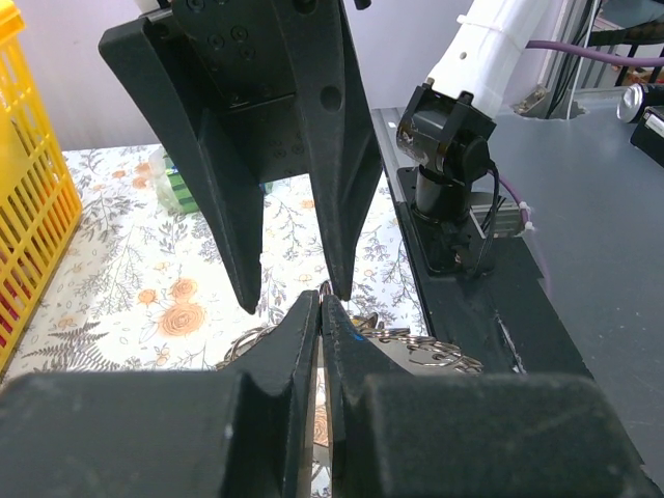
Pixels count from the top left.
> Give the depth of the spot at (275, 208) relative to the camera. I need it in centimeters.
That's 52.6 cm.
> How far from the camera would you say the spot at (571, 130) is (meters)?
0.627 m.
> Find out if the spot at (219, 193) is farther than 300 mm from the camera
No.
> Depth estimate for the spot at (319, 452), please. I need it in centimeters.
It's roughly 29.9 cm from the lens.
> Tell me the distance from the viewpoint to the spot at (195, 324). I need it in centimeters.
Roughly 39.6 cm.
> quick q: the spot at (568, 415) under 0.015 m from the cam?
No.
